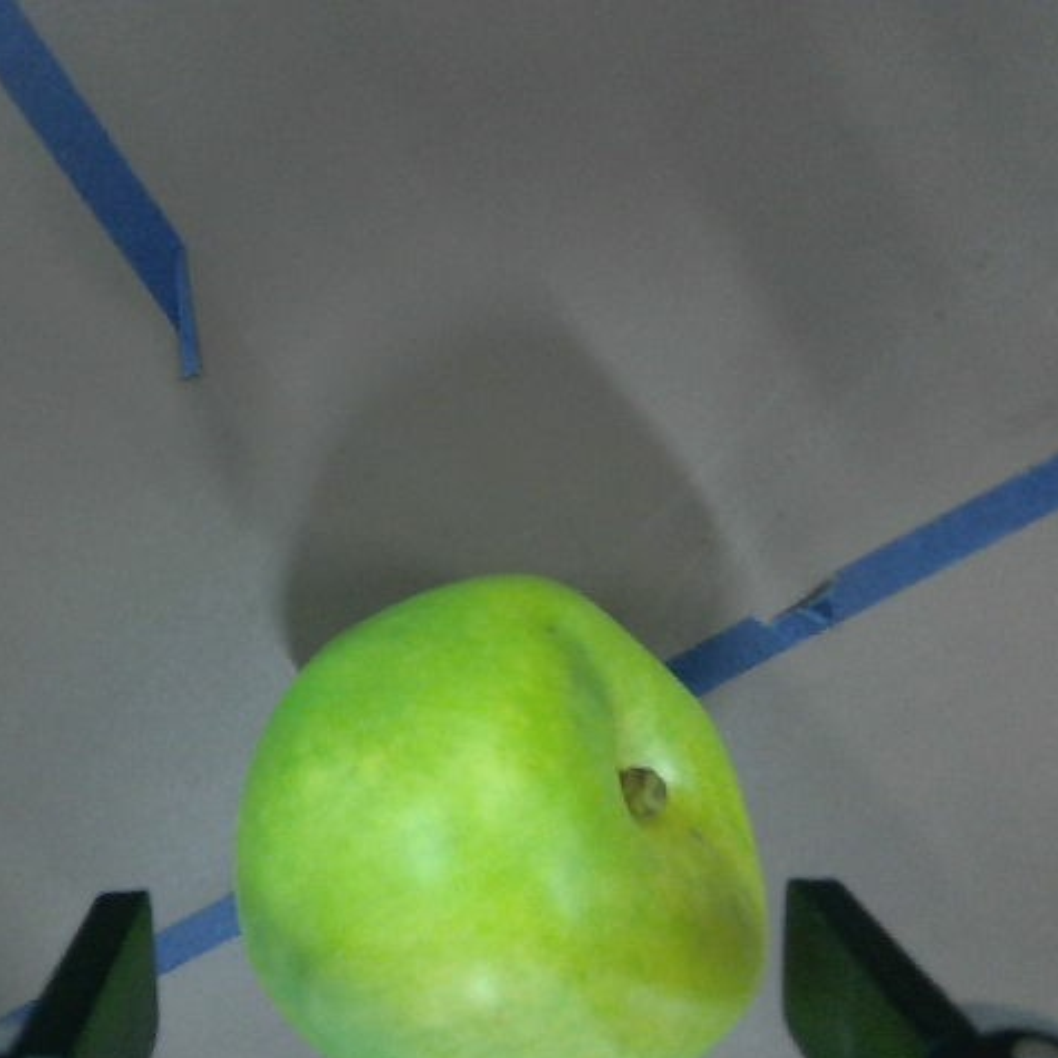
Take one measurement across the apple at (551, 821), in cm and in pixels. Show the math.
Real size ≈ 7.7 cm
Opposite edges: (239, 821), (747, 821)
Size in pixels = 747 − 239 = 508 px
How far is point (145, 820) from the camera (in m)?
0.217
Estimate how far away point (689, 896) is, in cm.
14.2
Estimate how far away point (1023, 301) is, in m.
0.170
